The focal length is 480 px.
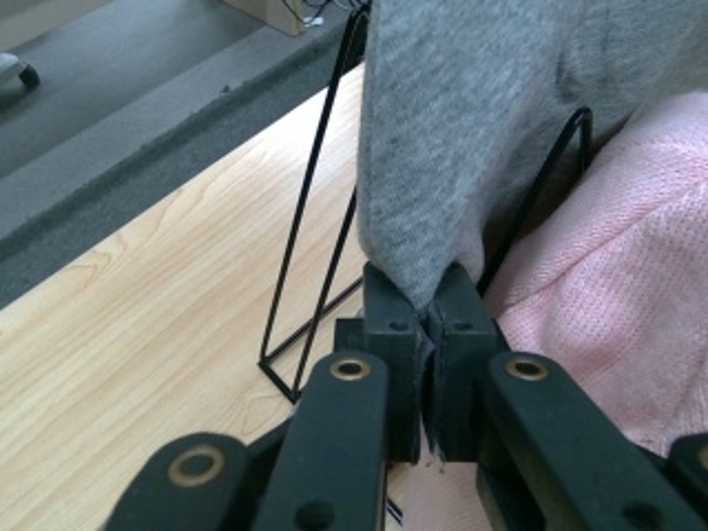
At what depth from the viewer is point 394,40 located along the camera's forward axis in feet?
0.242

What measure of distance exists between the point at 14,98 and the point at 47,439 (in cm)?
156.4

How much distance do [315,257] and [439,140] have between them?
0.252 metres

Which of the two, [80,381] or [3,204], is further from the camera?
[3,204]

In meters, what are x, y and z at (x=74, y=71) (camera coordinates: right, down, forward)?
(-0.874, -0.606, 1.505)

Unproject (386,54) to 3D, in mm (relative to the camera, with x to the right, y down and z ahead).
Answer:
(5, -33, 75)

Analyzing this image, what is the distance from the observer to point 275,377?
279 millimetres

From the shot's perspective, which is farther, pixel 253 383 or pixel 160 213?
pixel 160 213

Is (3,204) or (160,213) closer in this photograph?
(160,213)

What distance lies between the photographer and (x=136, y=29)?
162.2 cm

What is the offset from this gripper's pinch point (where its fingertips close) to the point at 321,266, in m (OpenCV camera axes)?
(-0.033, -0.007, 0.212)

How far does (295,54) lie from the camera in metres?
1.493

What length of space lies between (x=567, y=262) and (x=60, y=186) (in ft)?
4.498

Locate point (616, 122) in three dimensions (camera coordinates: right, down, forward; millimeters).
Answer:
(73, -40, 132)

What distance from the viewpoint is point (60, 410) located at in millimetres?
281

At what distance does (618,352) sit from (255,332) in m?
0.223

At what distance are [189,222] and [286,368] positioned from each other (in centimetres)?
14.3

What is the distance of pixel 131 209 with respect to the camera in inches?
45.75

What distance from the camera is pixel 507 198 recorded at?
0.127 meters

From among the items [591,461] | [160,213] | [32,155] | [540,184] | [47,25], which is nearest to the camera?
[591,461]

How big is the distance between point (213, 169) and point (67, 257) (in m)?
0.890

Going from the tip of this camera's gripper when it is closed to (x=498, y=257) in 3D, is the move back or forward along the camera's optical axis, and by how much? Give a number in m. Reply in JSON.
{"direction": "forward", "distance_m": 0.029}

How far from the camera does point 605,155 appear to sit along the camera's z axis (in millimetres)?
122

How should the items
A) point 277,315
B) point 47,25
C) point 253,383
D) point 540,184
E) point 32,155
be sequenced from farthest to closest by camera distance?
point 32,155
point 47,25
point 277,315
point 253,383
point 540,184

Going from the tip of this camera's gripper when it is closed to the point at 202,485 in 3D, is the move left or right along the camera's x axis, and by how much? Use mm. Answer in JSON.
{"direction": "left", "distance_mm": 28}

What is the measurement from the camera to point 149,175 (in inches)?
48.10

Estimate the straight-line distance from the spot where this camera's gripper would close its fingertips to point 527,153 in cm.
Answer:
4.7
